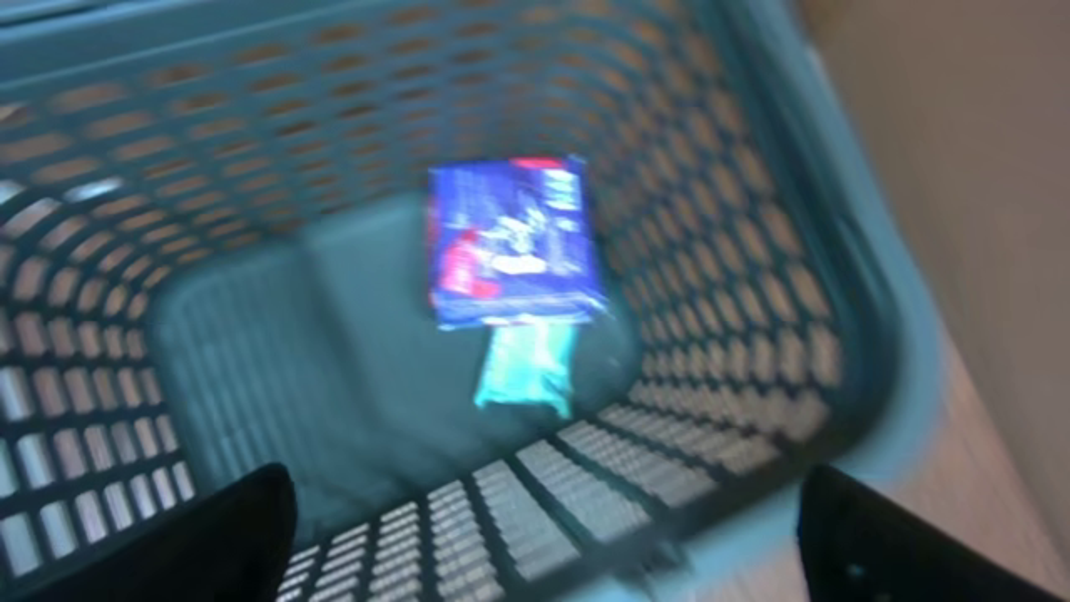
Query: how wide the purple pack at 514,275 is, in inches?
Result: 5in
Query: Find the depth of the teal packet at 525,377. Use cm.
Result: 43cm
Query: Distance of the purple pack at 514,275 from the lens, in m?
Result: 0.39m
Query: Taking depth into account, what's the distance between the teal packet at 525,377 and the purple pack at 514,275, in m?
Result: 0.09m
